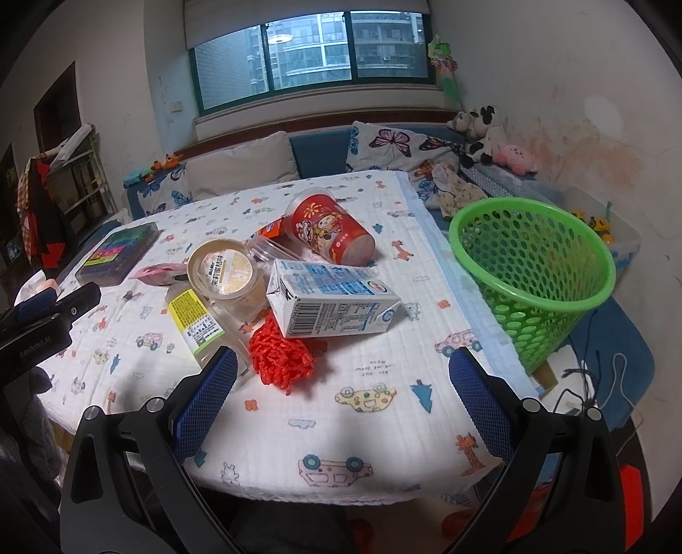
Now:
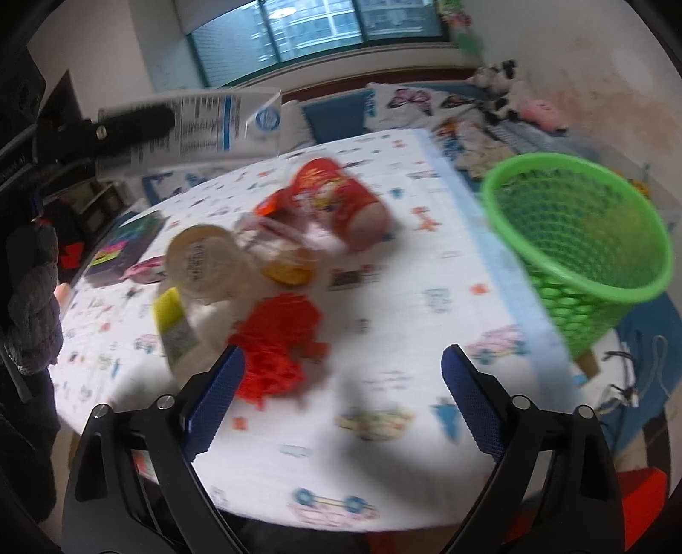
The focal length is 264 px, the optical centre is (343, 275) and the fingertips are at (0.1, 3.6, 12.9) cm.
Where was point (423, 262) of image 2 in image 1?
[399, 283]
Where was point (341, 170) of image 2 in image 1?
[336, 205]
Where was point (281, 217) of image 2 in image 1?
[281, 241]
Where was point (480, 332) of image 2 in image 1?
[445, 334]
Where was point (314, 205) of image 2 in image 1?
[314, 233]
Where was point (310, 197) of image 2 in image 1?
[310, 226]
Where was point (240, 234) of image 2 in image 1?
[250, 251]
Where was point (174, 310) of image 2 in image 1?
[195, 308]
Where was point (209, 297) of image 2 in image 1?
[227, 300]
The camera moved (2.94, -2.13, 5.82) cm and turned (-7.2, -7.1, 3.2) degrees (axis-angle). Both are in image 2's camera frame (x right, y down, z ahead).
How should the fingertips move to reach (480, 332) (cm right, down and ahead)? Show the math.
Match in image 1: (445, 334)
Lens distortion: large, but it mostly cancels out here
Corrected for the turn = (445, 334) rotated by (7.2, 7.1, -3.2) degrees = (485, 295)
Parallax in y = 295 - 332 = -37 px
Pixels from centre = 295 - 275 = 20 px
Depth = (focal length * move down - pixels from centre * move ahead) / parallax = (264 * (-2.13) - 20 * 5.82) / (-37) = (-562.32 - 116.4) / (-37) = -678.72 / (-37) = 18.3 cm
Right of the camera: about 10.7 cm
Down from the camera: about 4.5 cm
From the fingertips = (right, down, depth) - fingertips = (10.7, 4.5, 18.3) - (0.1, 3.6, 12.9) = (10.6, 0.9, 5.4) cm
If I closed now, would that point be between the fingertips? no
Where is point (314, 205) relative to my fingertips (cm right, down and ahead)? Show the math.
Match in image 1: (314, 233)
Lens distortion: small
Corrected for the turn = (314, 233) rotated by (7.2, 7.1, -3.2) degrees = (343, 199)
Parallax in x = 343 - 314 = 29 px
Pixels from centre = 343 - 343 = 0 px
Depth = (focal length * move right - pixels from centre * move ahead) / parallax = (264 * 2.94 - 0 * 5.82) / 29 = (776.16 - 0) / 29 = 776.16 / 29 = 26.8 cm
Right of the camera: about -3.0 cm
Down from the camera: about -7.3 cm
From the fingertips = (right, down, depth) - fingertips = (-3.0, -7.3, 26.8) - (0.1, 3.6, 12.9) = (-3.1, -10.9, 13.9) cm
If I closed now, would that point be between the fingertips? no
